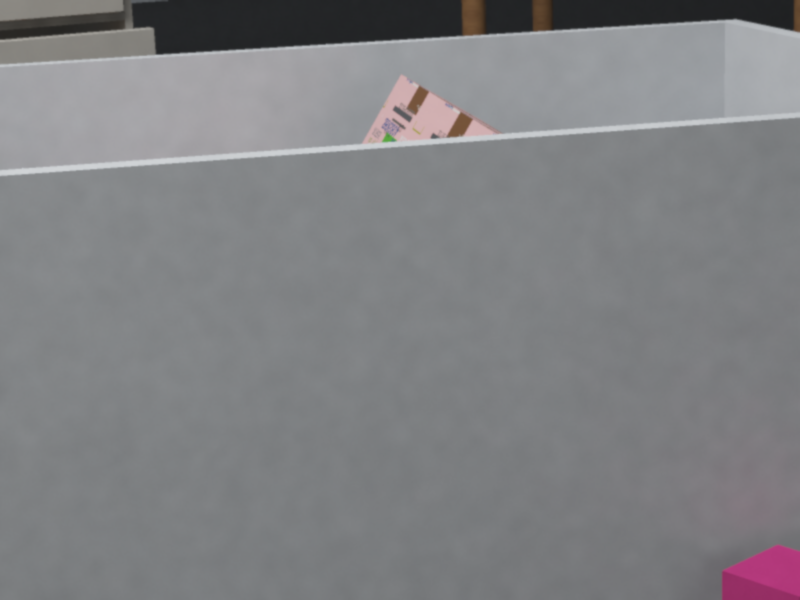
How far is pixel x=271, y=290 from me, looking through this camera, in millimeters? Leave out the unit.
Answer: 682
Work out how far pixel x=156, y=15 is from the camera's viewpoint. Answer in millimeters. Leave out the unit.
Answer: 4008
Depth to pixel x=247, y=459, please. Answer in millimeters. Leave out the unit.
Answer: 696
